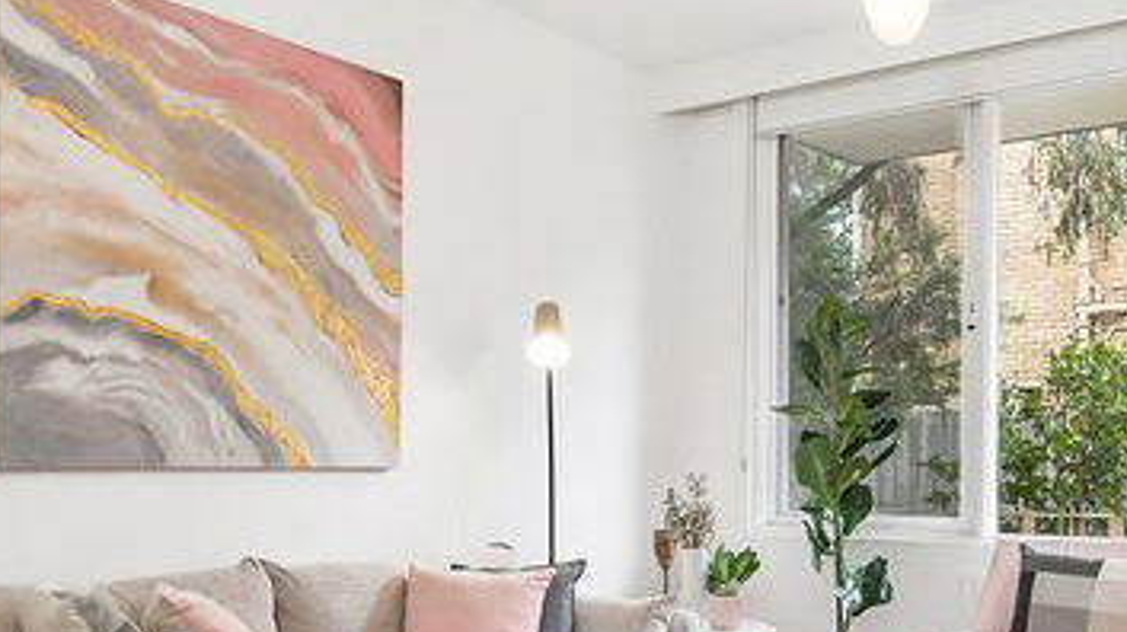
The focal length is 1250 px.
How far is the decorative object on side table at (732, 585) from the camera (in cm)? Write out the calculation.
Edges: (729, 545), (729, 625)
Physical size ≈ 31.1 cm
Size in pixels = 625 − 545 = 80 px
Distance from the camera = focal length × physical size / size in pixels = 1250 × 31.1 / 80 = 485.9 cm
